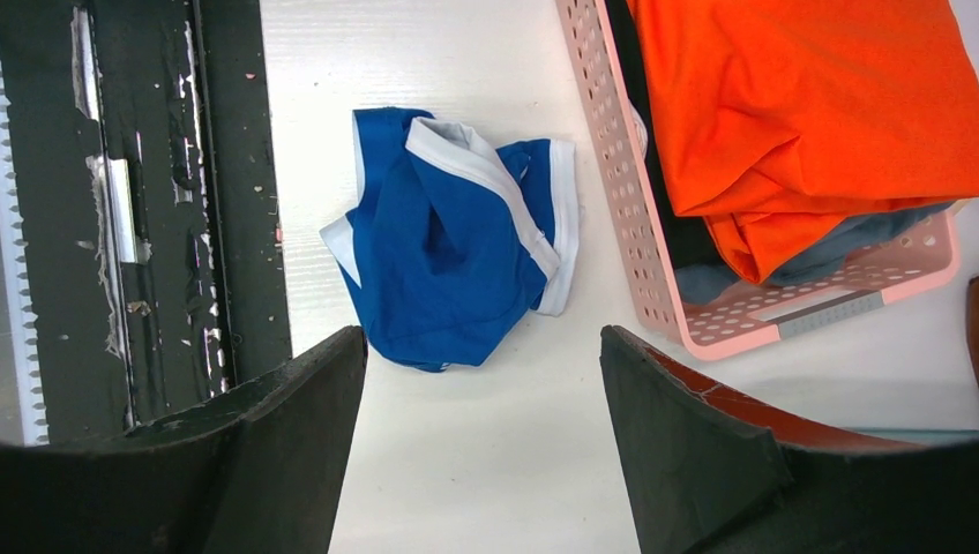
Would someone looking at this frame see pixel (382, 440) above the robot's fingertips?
no
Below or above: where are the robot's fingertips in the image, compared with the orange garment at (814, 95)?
below
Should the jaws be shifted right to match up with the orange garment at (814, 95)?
yes
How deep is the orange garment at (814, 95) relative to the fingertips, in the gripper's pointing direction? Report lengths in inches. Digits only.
7.5
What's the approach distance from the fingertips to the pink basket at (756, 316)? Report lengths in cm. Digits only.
11.3
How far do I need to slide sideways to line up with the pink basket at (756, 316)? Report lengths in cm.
18.6 to the right
